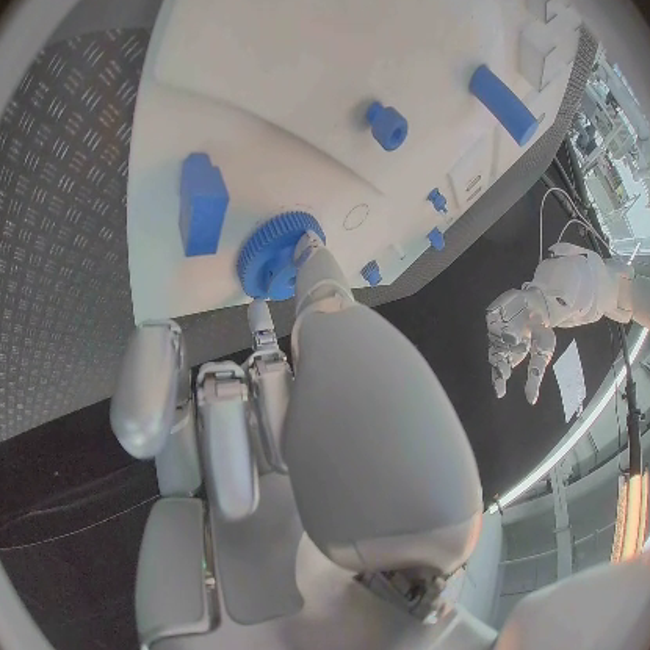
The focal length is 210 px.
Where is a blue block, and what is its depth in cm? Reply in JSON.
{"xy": [201, 202], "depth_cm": 5.1}
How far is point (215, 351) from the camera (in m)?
0.208
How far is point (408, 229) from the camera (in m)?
0.222
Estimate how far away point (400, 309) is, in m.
0.987
